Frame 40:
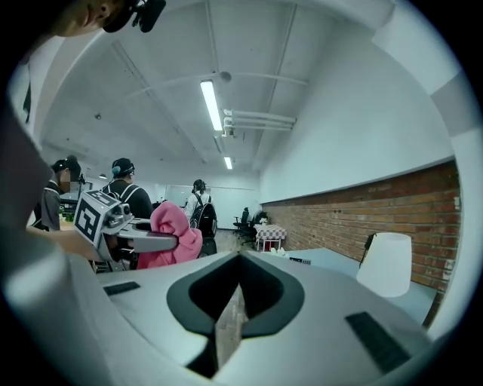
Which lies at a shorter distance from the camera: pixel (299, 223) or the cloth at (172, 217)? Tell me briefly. The cloth at (172, 217), it seems.
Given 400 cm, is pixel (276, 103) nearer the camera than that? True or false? true
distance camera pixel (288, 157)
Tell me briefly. Somewhere near 217 cm.
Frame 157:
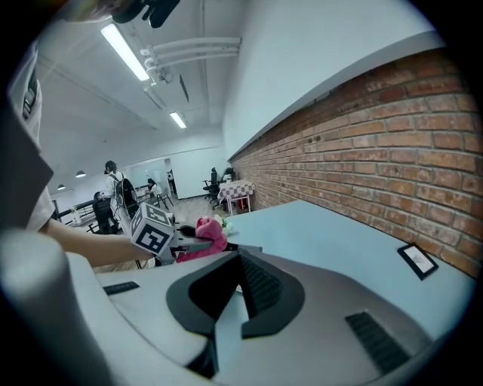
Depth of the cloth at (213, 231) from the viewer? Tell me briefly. It's roughly 27 cm from the lens.
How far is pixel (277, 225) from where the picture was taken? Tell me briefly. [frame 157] About 58 cm from the camera.
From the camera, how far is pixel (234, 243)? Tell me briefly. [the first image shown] It's about 342 cm away.
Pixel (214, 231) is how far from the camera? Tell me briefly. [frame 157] Roughly 28 cm from the viewpoint.
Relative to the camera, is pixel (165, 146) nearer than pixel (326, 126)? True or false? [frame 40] false
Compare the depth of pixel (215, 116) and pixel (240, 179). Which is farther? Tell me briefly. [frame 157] Pixel (215, 116), it's more distant.
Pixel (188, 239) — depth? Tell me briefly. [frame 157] Approximately 25 cm.
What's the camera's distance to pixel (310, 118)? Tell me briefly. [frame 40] 130 cm, roughly.
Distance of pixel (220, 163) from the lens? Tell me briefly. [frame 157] That's 472 cm.
